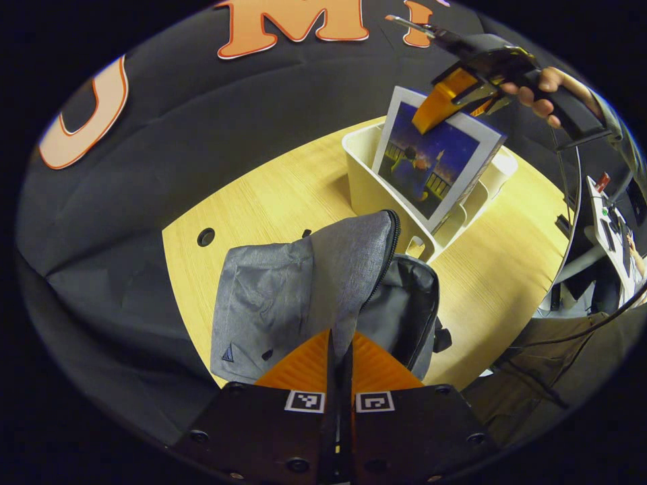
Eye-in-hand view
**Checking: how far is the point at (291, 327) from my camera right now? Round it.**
about 0.32m

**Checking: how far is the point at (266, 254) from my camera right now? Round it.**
about 0.39m

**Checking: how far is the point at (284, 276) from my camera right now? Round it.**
about 0.37m

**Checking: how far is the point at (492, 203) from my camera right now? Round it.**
about 0.44m

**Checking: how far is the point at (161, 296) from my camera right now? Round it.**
about 0.45m

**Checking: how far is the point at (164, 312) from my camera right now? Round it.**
about 0.43m

